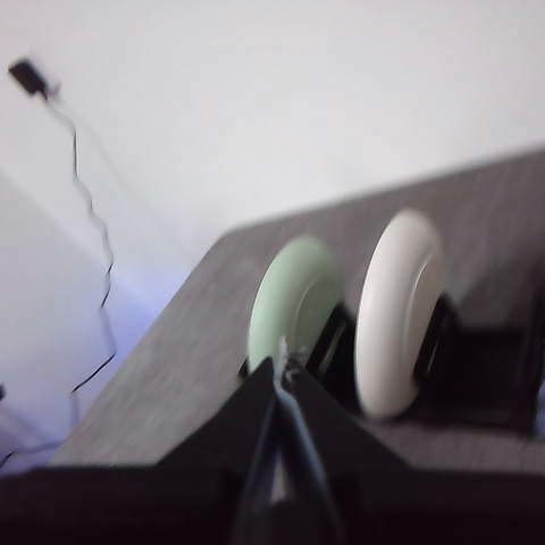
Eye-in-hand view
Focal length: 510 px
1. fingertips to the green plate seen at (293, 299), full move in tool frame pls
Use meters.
right 0.014 / down 0.154 / forward 0.384
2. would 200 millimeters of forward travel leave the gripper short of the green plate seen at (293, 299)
Yep.
